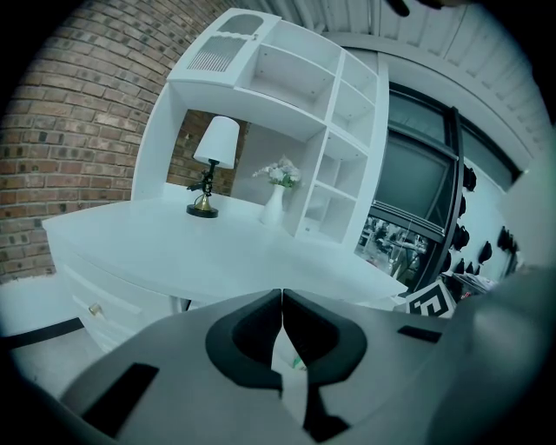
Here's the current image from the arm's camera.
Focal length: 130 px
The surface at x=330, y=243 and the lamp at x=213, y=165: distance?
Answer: Somewhere around 62.0 cm.
